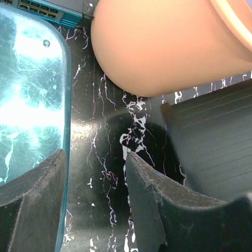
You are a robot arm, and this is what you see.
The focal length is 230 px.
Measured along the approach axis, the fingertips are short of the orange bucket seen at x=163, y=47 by 16.1cm.
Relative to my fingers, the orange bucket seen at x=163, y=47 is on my right.
